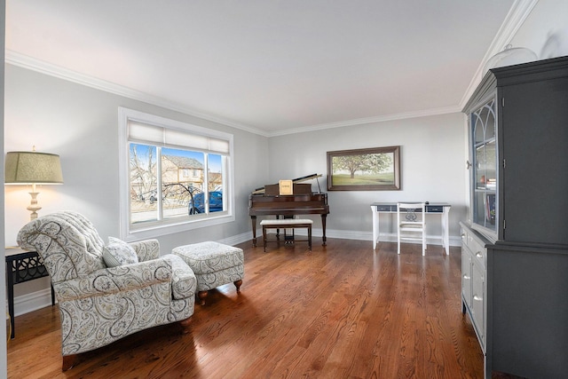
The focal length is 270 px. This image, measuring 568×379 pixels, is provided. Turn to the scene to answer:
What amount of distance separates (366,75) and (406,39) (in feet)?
2.58

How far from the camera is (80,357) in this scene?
1869 millimetres

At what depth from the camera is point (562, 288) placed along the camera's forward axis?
1.35m

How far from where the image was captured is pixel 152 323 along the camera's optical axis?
2.01 meters

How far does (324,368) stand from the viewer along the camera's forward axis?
66.7 inches

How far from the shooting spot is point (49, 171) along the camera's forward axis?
8.07 ft

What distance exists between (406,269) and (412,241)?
5.70 ft

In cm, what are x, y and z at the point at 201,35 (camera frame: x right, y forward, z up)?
(-72, 232, 133)

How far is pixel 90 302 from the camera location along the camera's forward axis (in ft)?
5.85

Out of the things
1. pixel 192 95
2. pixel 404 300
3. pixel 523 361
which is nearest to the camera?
pixel 523 361

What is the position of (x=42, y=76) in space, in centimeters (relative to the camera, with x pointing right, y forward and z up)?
(-250, 278, 117)

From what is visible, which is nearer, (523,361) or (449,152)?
(523,361)

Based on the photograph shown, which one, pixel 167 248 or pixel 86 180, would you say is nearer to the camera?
pixel 86 180

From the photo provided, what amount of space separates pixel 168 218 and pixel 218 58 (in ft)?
8.66

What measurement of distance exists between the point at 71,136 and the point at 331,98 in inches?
133

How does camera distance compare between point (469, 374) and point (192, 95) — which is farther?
point (192, 95)

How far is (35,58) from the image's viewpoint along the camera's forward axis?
265cm

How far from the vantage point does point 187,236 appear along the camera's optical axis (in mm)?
4441

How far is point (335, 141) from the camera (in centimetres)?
577

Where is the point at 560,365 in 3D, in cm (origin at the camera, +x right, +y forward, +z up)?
(141, 137, -89)

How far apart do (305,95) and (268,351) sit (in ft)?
10.7

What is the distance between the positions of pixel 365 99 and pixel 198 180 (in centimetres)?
314

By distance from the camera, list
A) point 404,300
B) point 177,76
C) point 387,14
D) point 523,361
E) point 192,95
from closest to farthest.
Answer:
point 523,361, point 387,14, point 404,300, point 177,76, point 192,95
